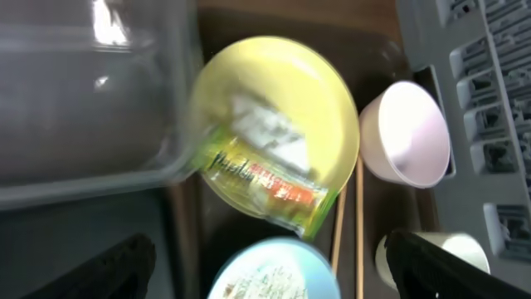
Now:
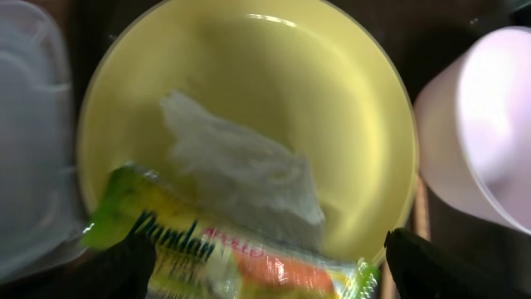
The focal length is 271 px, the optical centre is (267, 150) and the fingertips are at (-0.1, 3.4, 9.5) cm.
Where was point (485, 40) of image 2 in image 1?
[393, 86]
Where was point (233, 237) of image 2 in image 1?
[265, 172]
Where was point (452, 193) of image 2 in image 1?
[377, 168]
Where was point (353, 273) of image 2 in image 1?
[324, 195]
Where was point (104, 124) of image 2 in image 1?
[207, 102]
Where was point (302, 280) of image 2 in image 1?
[298, 198]
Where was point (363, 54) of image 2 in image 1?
[335, 84]
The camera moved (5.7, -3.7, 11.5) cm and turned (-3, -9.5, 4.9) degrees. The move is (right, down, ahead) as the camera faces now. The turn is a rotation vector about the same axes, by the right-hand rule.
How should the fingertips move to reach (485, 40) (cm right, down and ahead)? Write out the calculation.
Same point in image 1: (393, 86)
Lens distortion: small
Without the rotation = (393, 86) rotated by (3, 9.5, -4.9) degrees = (448, 50)
Shift in x = 448 − 485 = -37 px
Pixels from centre = 448 − 267 = 181 px
Depth = (focal length × move right − pixels from centre × move ahead) ÷ shift = (271 × 5.7 − 181 × 11.5) ÷ (-37) = (1544.7 − 2081.5) ÷ (-37) = -536.8 ÷ (-37) = 14.5 cm
Right of the camera ≈ 11.9 cm
Down from the camera ≈ -6.0 cm
Offset = (right, down, depth) − fingertips = (11.9, -6.0, 14.5) − (-0.1, 3.4, 9.5) = (12.0, -9.4, 5.0) cm
Would closing now pinch that exact spot? no
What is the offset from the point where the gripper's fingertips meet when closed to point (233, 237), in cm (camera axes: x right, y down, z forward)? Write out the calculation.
Same point in image 1: (265, 172)
Lens distortion: small
Without the rotation = (265, 172) rotated by (3, 9.5, -4.9) degrees = (312, 156)
Shift in y = 156 − 237 = -81 px
Pixels from centre = 156 − 150 = 6 px
Depth = (focal length × move down − pixels from centre × move ahead) ÷ shift = (271 × (-3.7) − 6 × 11.5) ÷ (-81) = (-1002.7 − 69) ÷ (-81) = -1071.7 ÷ (-81) = 13.2 cm
Right of the camera = (x − centre x) × depth ÷ focal length = (233 − 267) × 13.2 ÷ 271 = -1.7 cm
Down from the camera = (y − centre y) × depth ÷ focal length = (237 − 150) × 13.2 ÷ 271 = 4.2 cm
Offset = (right, down, depth) − fingertips = (-1.7, 4.2, 13.2) − (-0.1, 3.4, 9.5) = (-1.6, 0.8, 3.7) cm
Would closing now pinch that exact spot? no
